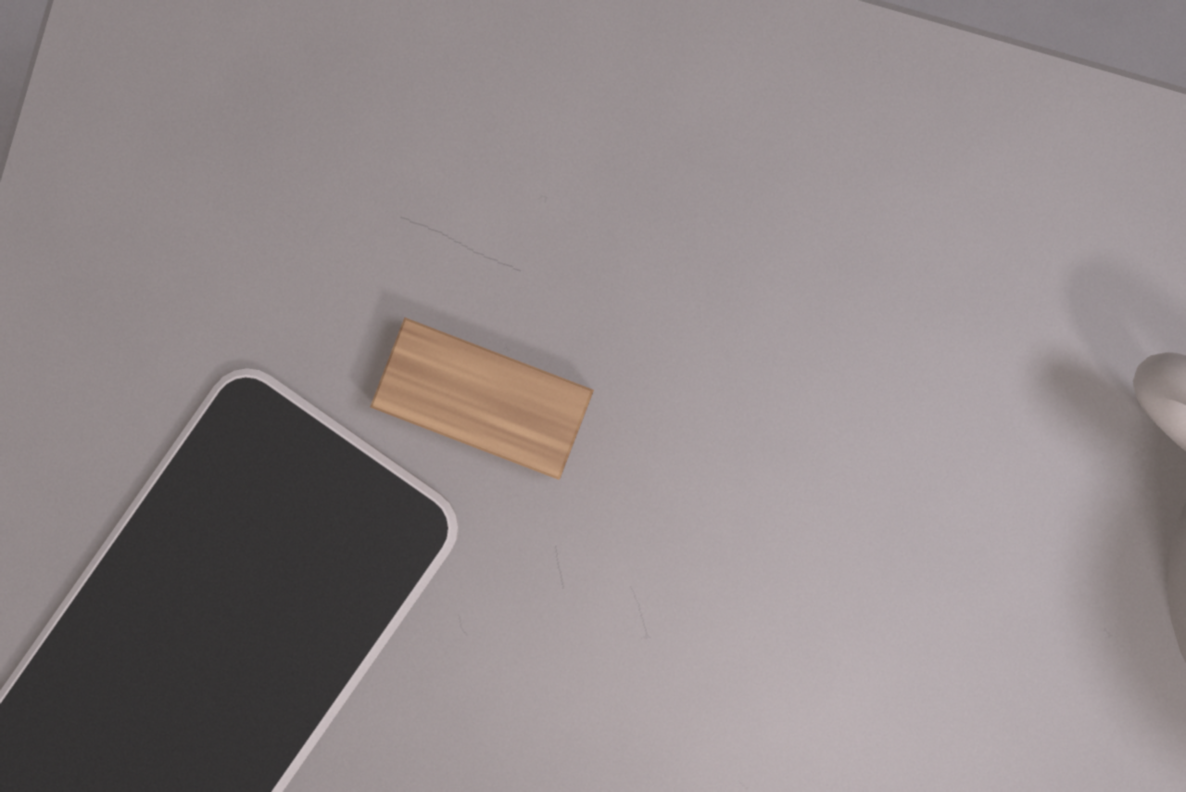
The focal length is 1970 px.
What is the depth value of the spot at (157,645) in inches? No need to be exact. -> 18
Camera-to-block at (482,398) range in inches? No need to be exact. -> 18
Estimate the distance from the camera to the spot at (548,442). Report lengths in inches. No need to be exact. -> 18
